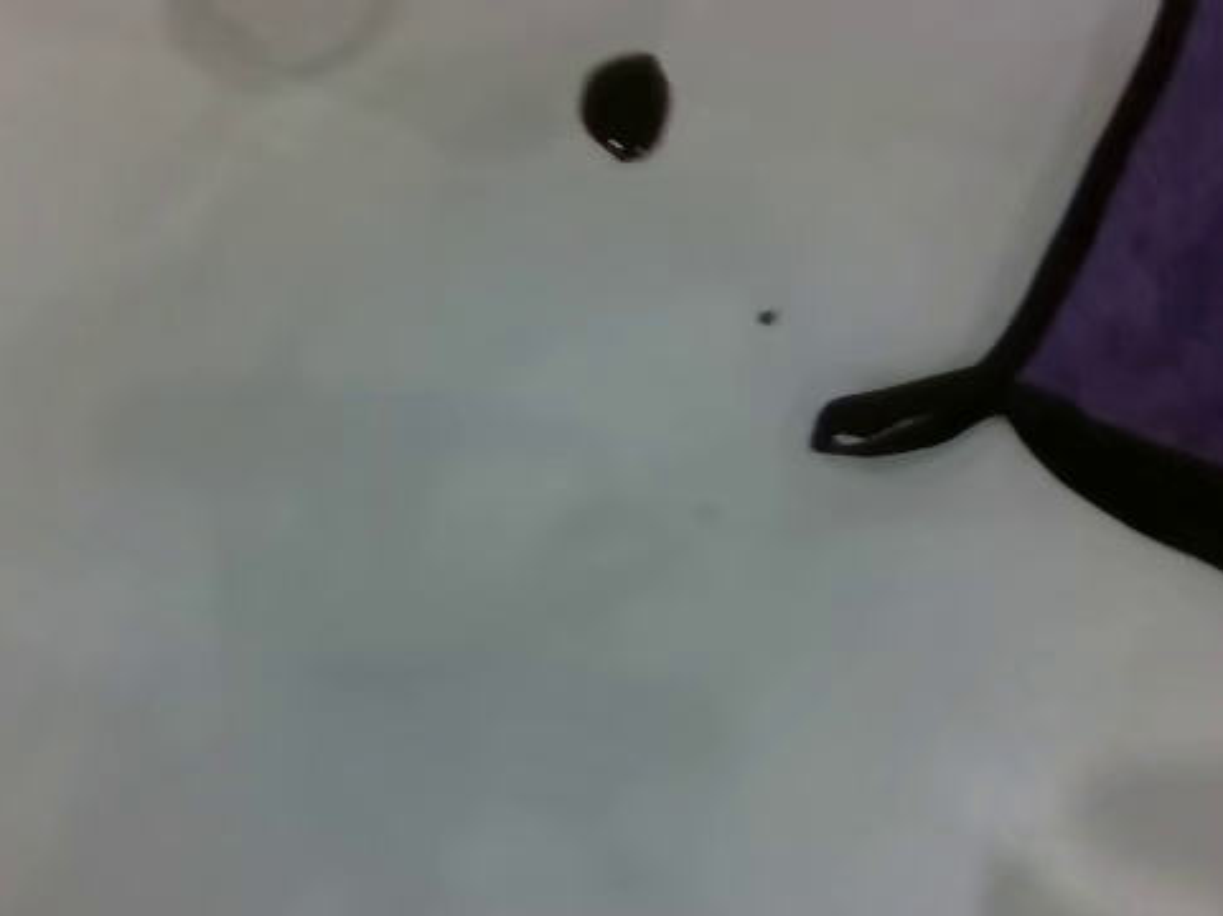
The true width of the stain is 2.6 cm.
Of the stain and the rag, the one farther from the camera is the stain.
